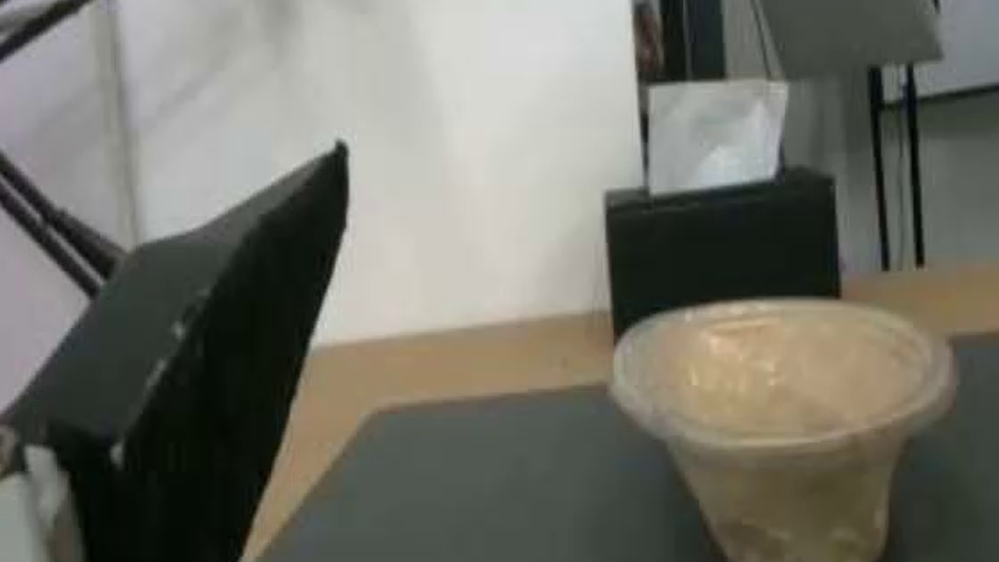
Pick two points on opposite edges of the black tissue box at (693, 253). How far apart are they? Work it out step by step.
Real size: about 19.4 cm
Edge pixels: (609, 264), (836, 236)
Size in pixels = sqrt((836 - 609)^2 + (264 - 236)^2) = 229 px
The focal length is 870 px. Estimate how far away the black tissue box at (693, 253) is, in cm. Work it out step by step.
Depth = focal length * real size / size in pixels = 870 * 19.4 / 229 = 73.7 cm
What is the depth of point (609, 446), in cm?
53.9
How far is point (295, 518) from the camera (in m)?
0.502
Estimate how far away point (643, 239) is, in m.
0.734
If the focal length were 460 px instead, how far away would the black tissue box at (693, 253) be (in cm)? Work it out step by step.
Depth = focal length * real size / size in pixels = 460 * 19.4 / 229 = 39.0 cm
